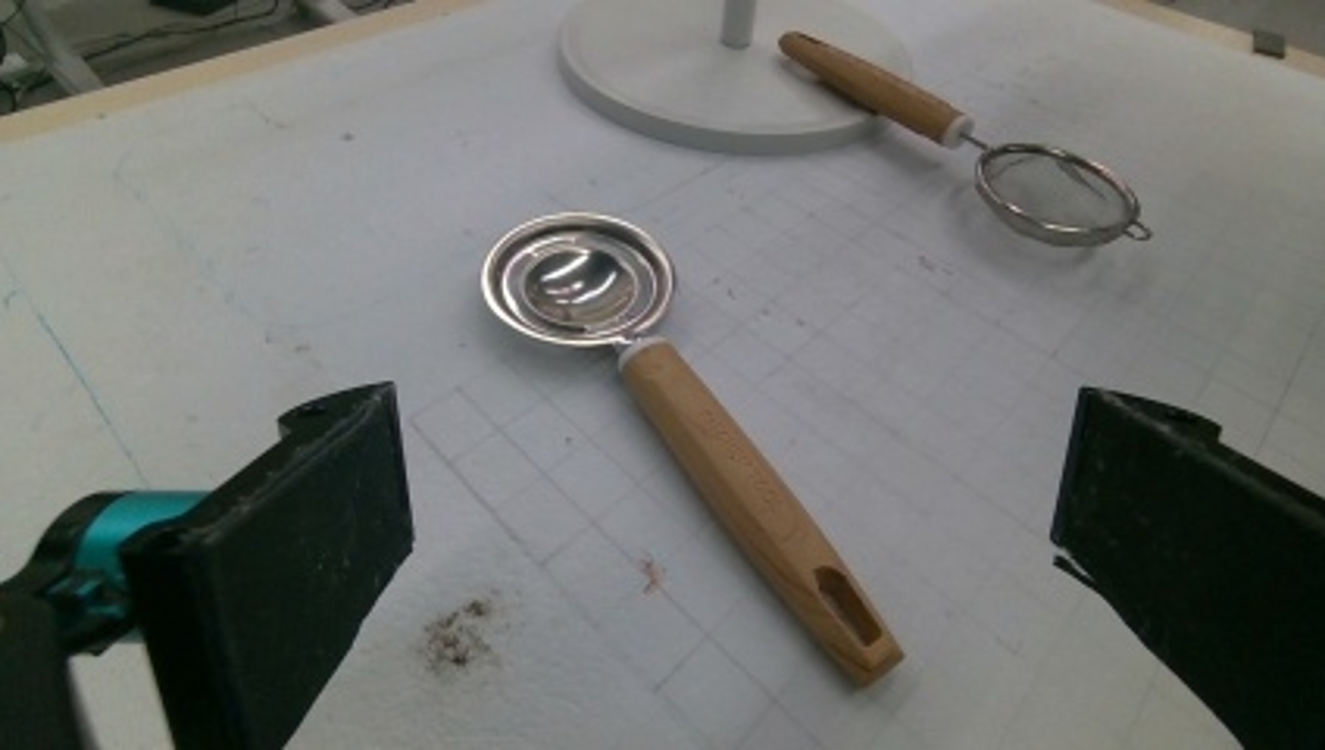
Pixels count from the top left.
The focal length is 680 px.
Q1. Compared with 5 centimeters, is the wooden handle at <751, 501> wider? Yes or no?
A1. no

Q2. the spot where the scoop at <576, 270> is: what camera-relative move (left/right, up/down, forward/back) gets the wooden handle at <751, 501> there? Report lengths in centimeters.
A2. 5.9 to the left; 7.7 up; 6.6 forward

